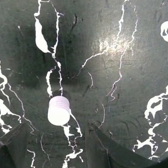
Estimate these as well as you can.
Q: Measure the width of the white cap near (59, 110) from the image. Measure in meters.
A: That'd be about 0.02 m.
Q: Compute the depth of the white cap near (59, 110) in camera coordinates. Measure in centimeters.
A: It's 17 cm away.
